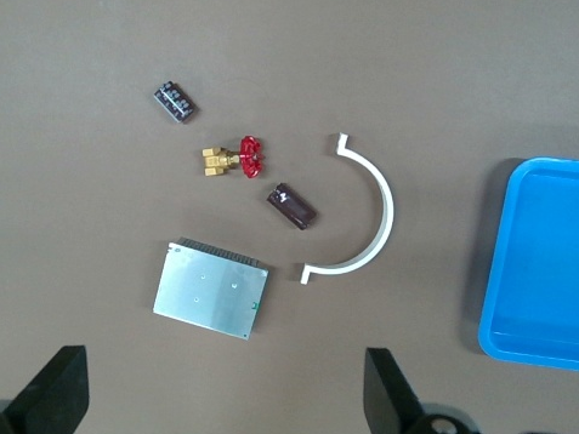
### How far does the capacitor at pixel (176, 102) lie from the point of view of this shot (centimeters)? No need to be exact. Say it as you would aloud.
Fifty-seven centimetres.

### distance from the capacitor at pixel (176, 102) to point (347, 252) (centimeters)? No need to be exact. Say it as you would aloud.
Twenty-nine centimetres.

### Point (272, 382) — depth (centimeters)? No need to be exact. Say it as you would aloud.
Sixty-seven centimetres.

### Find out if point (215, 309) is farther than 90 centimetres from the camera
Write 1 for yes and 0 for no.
0

